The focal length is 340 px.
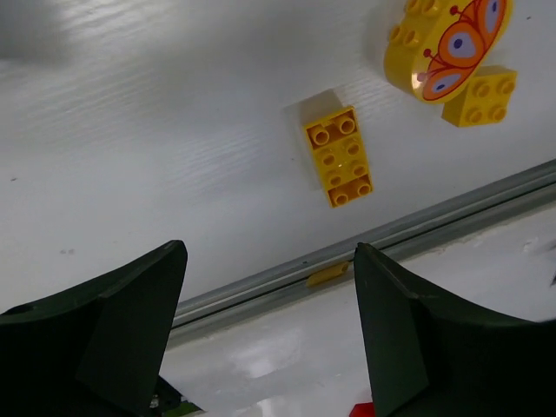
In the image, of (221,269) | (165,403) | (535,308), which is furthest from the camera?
(535,308)

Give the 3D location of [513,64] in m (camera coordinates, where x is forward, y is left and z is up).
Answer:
(0.218, -0.152, 0.095)

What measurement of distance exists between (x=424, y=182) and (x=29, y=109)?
0.258 m

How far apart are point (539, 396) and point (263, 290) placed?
256mm

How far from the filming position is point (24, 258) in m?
0.229

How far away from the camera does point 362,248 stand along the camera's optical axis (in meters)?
0.133

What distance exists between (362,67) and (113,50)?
0.449ft

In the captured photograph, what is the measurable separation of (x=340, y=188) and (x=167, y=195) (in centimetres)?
11.4

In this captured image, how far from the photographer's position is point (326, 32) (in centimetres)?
18.6

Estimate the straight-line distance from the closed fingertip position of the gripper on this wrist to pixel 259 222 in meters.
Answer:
0.102

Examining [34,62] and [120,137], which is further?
[120,137]

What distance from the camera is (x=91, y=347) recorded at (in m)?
0.080

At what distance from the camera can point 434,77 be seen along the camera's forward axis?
180 mm

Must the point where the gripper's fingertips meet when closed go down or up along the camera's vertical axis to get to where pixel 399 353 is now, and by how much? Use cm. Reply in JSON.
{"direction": "down", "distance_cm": 2.0}

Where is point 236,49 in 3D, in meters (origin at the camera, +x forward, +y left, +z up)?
(0.182, 0.022, 0.087)

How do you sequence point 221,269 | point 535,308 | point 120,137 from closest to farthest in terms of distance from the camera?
point 120,137
point 221,269
point 535,308

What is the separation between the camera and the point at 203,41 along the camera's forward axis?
0.177 m

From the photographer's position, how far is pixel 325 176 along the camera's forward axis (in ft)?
0.713

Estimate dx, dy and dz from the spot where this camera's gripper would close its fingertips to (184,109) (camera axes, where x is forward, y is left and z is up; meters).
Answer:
(0.045, 0.047, 0.075)

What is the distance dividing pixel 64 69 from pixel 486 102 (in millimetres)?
240

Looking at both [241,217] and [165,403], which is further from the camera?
[165,403]

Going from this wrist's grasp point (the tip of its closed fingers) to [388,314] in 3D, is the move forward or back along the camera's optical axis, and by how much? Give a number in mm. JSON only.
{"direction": "back", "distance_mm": 54}

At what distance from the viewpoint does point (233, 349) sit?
318mm

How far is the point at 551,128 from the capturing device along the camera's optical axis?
253 millimetres

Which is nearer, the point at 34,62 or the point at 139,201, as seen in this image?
the point at 34,62

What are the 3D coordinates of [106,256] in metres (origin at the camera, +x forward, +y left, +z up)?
(0.241, 0.122, -0.032)

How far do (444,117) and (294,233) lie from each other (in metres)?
0.132
